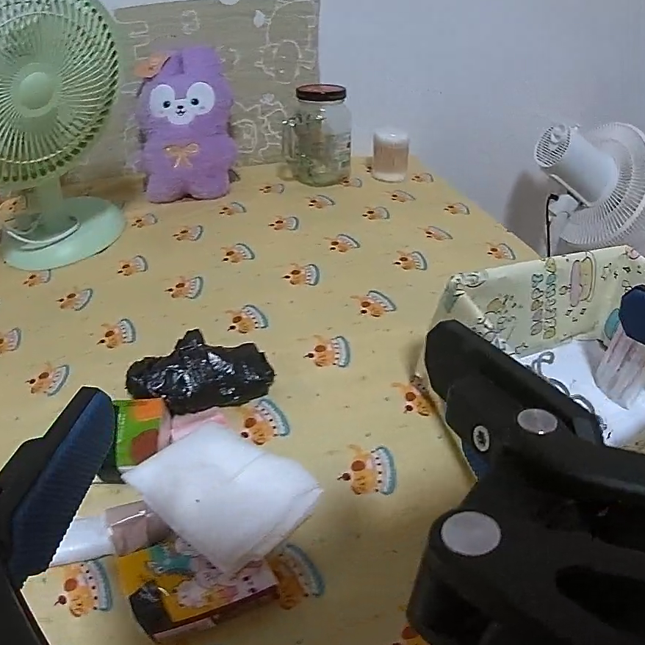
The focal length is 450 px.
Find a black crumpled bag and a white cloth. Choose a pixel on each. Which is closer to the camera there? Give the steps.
Black crumpled bag: pixel (203, 374), depth ≈ 29.9 cm
White cloth: pixel (225, 495), depth ≈ 20.0 cm
Compare the depths: 20.0 < 29.9
Closer to the camera: white cloth
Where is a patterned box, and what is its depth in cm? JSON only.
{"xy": [530, 289], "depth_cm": 28.1}
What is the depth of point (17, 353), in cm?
35.3
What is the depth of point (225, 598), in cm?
17.3
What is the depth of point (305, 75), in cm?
67.1
